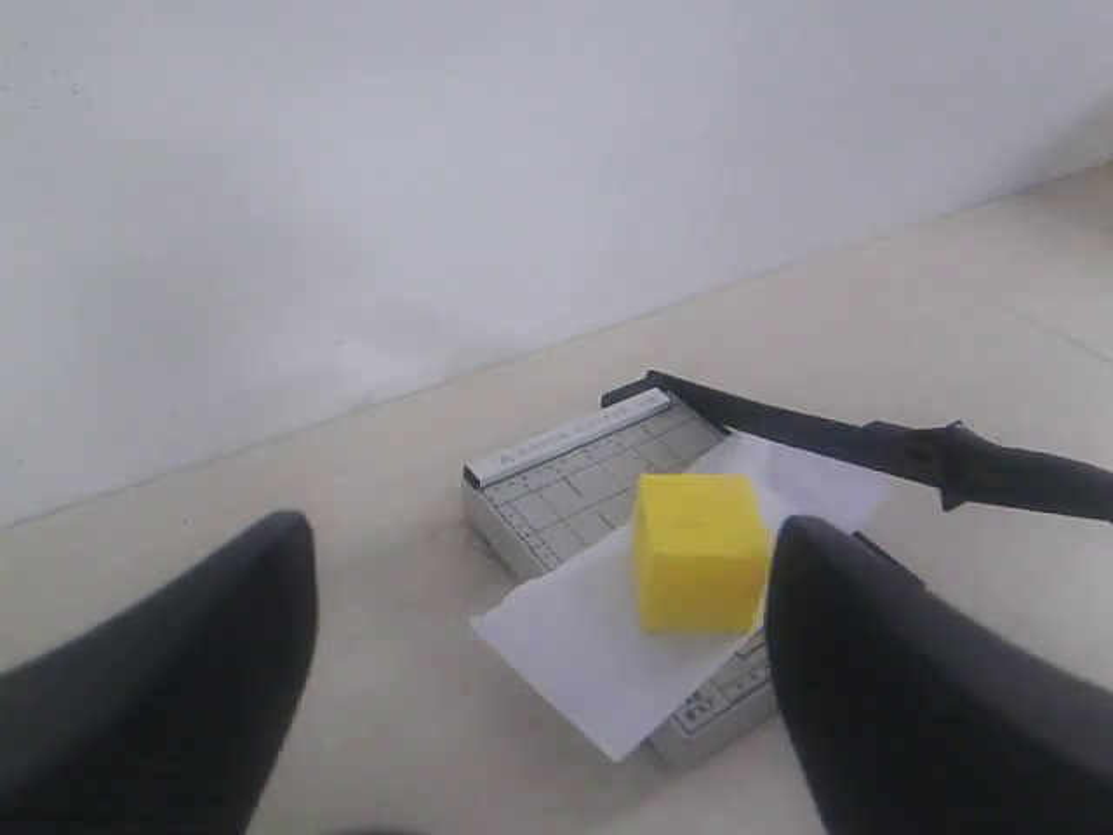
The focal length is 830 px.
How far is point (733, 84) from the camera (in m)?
0.682
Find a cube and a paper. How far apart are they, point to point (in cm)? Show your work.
Cube: at (701, 548), depth: about 42.8 cm
Paper: at (566, 630), depth: about 45.7 cm
Difference in the image plane: about 8.5 cm
Depth difference = 45.7 - 42.8 = 2.9 cm
Straight-line distance = sqrt(difference in the image plane^2 + depth difference^2) = sqrt(8.5^2 + 2.9^2) = 9.0 cm
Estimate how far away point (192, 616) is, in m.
0.084
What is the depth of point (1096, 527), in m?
0.585
